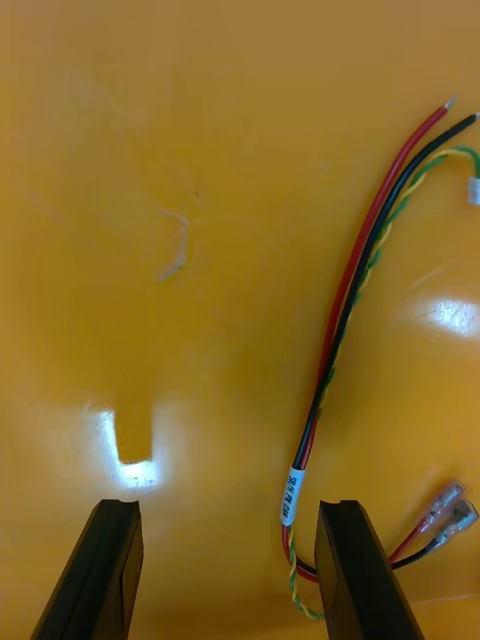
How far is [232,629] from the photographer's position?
15.3 cm

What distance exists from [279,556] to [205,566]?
26 mm

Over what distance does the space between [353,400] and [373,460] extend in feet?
0.084

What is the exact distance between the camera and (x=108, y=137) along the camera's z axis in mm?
80

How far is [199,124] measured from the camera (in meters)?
0.081

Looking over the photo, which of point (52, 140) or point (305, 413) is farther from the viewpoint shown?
point (305, 413)

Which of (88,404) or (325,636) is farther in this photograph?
(325,636)

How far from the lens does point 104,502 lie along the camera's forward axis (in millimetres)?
98

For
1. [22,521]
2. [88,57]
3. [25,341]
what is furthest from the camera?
[22,521]

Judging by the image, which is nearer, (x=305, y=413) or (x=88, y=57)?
(x=88, y=57)

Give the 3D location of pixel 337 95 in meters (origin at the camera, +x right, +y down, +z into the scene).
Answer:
(0.022, -0.047, 0.082)

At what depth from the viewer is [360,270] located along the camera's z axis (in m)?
0.097

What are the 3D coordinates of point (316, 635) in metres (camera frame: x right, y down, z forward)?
(0.034, 0.128, 0.158)

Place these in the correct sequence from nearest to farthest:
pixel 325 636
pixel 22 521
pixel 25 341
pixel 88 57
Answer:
pixel 88 57 < pixel 25 341 < pixel 22 521 < pixel 325 636

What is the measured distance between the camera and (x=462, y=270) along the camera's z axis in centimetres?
10.2

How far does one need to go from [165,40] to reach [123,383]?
77 mm

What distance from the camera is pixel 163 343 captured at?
10.0 centimetres

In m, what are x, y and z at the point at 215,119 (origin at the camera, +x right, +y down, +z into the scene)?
(-0.003, -0.041, 0.081)

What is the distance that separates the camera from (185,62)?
0.077 metres

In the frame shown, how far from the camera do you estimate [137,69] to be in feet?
0.250

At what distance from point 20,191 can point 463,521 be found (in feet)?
0.548

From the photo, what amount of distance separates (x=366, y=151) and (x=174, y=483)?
0.104m
